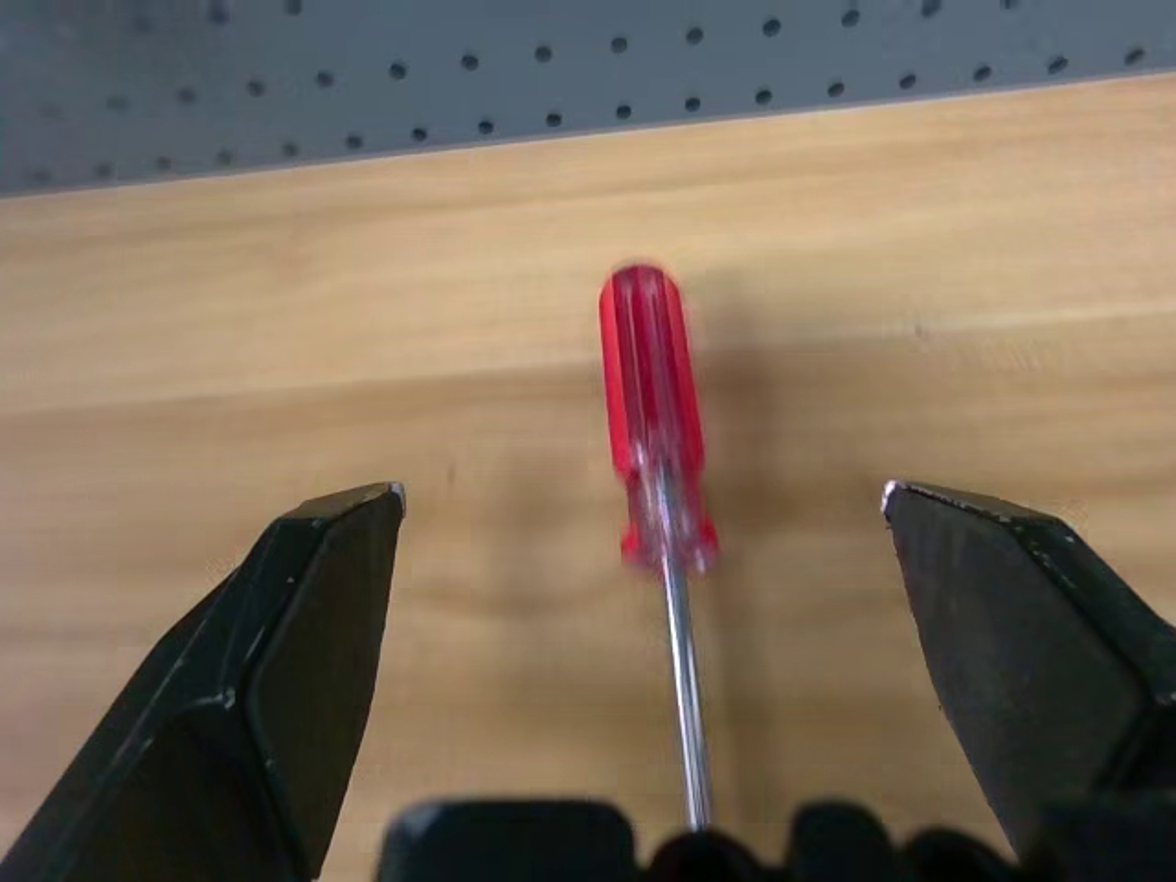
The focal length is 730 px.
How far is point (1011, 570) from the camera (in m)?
0.07
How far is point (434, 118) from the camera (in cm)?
24.2
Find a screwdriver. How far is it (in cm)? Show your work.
Position in the image: (653, 441)
Edges: (624, 552), (716, 539)
Size in the image = √((716 − 624)² + (552 − 539)²) = 93 px
Actual size ≈ 2.0 cm
Depth = focal length × actual size / size in the image = 730 × 2.0 / 93 = 15.7 cm
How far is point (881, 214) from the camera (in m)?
0.21
